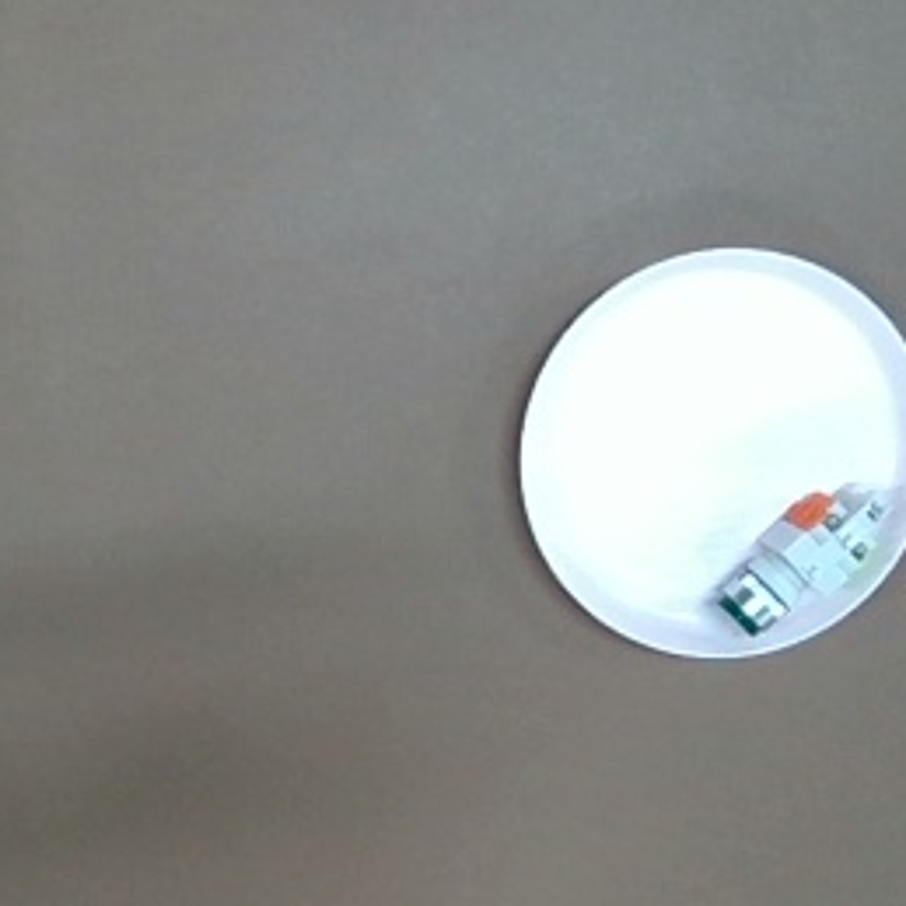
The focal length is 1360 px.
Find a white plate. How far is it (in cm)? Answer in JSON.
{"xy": [729, 383], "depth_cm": 61.6}
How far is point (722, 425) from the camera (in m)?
0.619
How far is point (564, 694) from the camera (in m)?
0.645
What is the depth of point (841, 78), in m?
0.599
